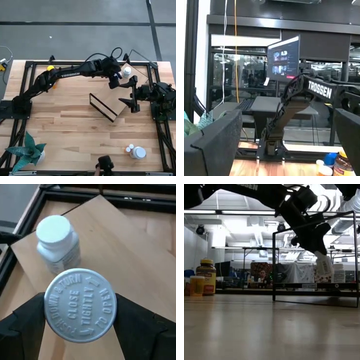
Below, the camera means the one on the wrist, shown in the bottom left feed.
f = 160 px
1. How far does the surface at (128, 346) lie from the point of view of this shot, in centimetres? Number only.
8.4
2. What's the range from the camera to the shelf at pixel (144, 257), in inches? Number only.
9.6
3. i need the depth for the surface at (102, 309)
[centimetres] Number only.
9.4
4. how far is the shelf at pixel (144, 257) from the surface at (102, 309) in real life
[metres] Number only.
0.171
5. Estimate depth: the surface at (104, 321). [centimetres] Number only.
9.3
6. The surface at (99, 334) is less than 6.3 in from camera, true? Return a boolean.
True
